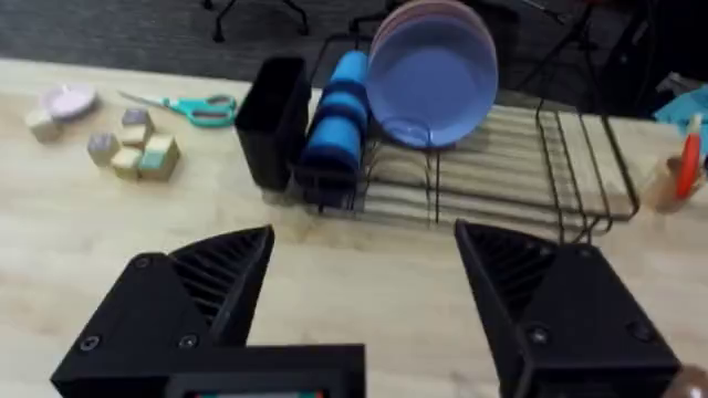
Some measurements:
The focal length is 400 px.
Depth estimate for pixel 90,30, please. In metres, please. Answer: 2.506 m
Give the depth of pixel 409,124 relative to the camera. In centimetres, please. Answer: 58.8 cm
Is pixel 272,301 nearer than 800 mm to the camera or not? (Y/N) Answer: Y
